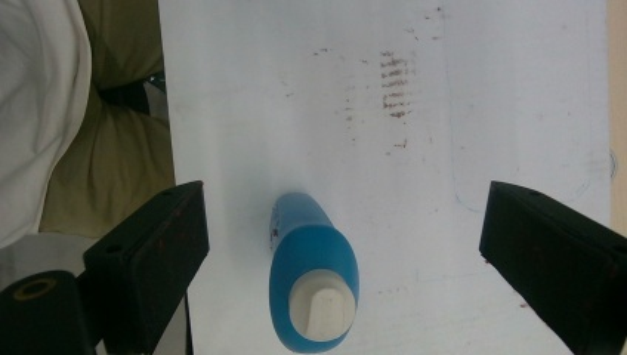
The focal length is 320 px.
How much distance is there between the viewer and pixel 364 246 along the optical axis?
35.2 cm

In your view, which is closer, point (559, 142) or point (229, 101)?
point (229, 101)

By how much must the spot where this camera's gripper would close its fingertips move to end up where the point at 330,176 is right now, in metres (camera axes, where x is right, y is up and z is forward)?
(0.010, 0.010, 0.230)

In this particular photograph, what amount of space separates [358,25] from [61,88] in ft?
1.10

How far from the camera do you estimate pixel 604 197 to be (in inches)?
15.37

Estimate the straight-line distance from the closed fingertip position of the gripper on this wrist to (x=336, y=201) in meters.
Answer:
0.23

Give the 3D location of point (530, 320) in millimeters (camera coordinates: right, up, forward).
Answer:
(264, -172, 386)

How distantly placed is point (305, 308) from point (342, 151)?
216mm

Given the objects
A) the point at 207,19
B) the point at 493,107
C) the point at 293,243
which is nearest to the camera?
the point at 293,243

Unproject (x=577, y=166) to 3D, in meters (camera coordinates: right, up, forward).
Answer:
(0.319, 0.014, 0.383)

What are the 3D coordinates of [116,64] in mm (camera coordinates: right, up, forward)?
(-259, 150, 421)

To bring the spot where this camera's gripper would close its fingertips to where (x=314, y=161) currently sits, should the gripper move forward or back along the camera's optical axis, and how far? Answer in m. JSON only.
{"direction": "forward", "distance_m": 0.226}

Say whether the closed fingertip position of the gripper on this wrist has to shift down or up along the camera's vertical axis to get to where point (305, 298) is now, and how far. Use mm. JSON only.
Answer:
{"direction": "down", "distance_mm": 48}

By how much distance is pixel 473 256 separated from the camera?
371 millimetres

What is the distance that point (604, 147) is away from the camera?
15.22 inches

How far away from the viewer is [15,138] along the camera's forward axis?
12.90 inches

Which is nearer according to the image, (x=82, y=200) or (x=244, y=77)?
(x=244, y=77)

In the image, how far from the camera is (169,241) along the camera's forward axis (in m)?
0.07

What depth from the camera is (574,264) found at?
6.7cm

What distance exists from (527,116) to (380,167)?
187 millimetres

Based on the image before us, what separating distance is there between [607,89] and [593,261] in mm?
454

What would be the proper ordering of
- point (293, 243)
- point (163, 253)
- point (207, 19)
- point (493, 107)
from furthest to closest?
1. point (493, 107)
2. point (207, 19)
3. point (293, 243)
4. point (163, 253)

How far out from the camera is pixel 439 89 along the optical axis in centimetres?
35.4

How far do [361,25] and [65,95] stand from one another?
33.8cm

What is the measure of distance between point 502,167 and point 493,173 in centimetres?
1.3

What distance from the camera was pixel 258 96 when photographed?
1.074 feet

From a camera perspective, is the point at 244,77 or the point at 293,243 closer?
the point at 293,243
